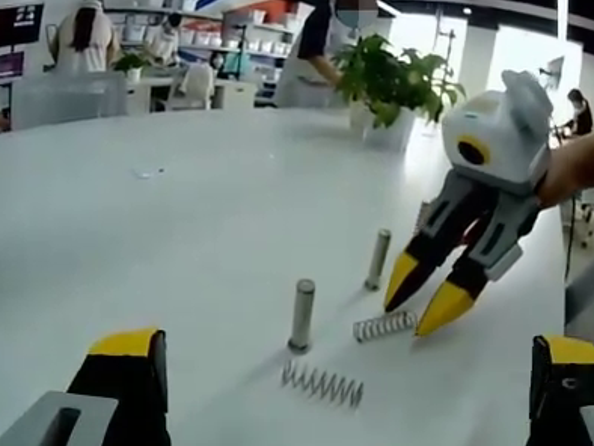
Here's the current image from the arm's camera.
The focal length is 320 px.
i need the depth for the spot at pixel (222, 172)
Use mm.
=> around 535 millimetres
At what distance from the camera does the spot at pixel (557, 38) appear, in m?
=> around 2.782 metres
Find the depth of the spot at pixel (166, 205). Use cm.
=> around 39.7 centimetres
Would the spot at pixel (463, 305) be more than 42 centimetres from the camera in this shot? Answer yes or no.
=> no
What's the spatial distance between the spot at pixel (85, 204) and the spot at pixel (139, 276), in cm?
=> around 19.0 centimetres
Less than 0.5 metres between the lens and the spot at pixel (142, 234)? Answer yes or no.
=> yes
